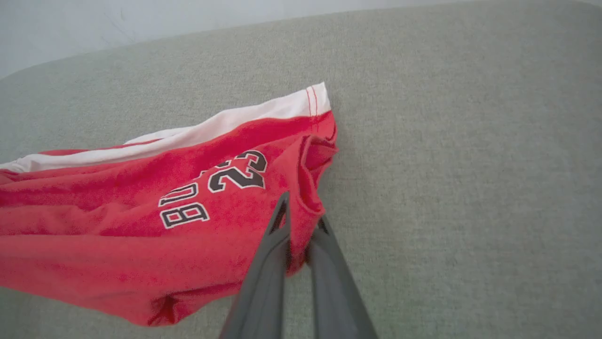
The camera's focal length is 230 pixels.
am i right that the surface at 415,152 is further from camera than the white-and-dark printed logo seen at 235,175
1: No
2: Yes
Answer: 2: Yes
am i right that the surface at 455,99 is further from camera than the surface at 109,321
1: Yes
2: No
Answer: 1: Yes
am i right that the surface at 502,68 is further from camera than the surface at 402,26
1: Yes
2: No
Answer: 2: No
